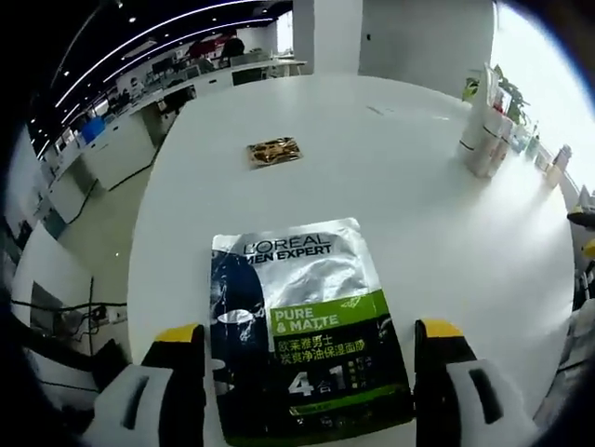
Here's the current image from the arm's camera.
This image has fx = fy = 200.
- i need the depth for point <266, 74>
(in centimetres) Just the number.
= 208.8
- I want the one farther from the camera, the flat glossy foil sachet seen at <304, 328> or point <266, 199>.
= point <266, 199>
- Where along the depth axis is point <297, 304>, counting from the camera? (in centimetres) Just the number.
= 11.9
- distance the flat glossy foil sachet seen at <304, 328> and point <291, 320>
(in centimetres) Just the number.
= 0.9
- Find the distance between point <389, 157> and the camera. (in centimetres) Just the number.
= 23.2
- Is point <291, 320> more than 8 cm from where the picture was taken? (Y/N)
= Y.
